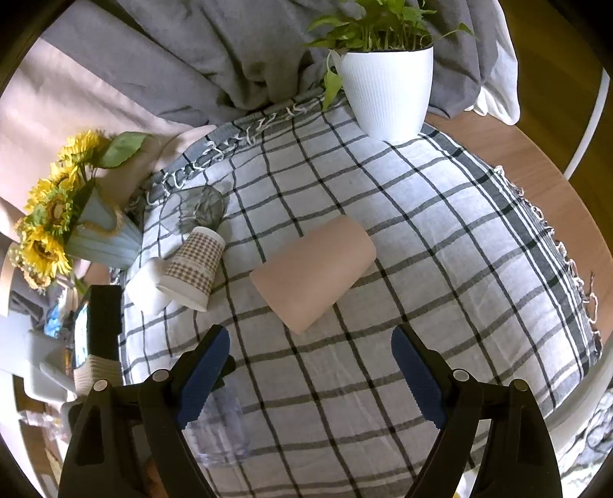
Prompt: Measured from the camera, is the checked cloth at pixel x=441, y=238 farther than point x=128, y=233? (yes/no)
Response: No.

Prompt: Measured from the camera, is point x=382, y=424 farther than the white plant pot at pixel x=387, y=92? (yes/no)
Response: No.

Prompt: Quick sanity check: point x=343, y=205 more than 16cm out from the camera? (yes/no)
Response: Yes.

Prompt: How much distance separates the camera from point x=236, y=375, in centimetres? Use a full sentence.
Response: Looking through the camera, point x=236, y=375 is about 23.7cm away.

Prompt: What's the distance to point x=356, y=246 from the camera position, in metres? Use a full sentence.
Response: The range from the camera to point x=356, y=246 is 0.203m.

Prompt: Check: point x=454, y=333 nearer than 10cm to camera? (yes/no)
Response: No.

